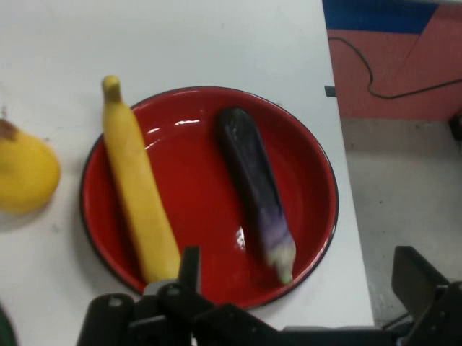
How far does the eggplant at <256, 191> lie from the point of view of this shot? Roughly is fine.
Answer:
About 17 inches from the camera.
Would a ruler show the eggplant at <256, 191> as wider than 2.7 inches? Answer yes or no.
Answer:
no
